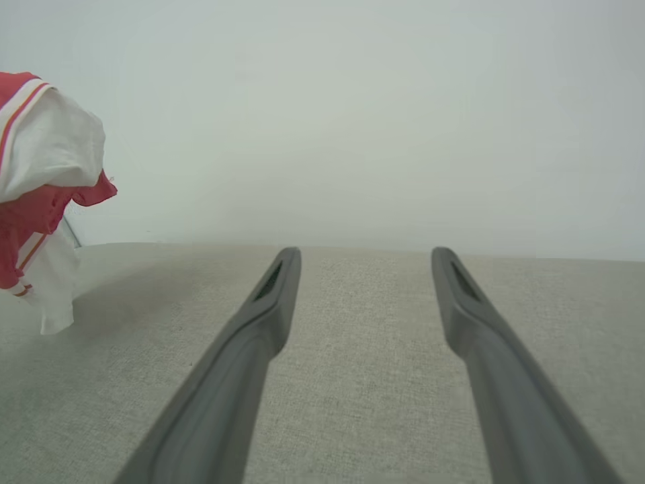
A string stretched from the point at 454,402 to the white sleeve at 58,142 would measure 40.8 cm.
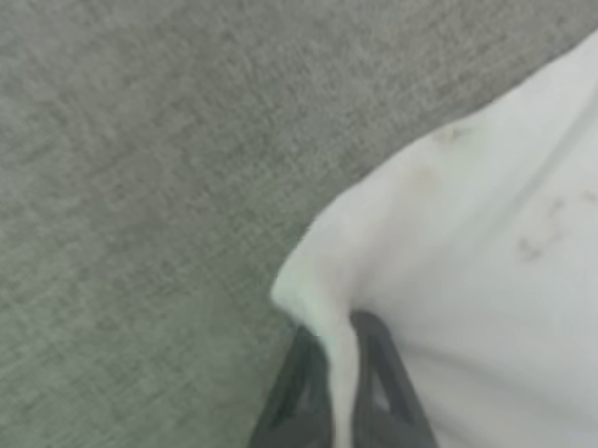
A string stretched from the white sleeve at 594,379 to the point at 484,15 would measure 6.0 cm.
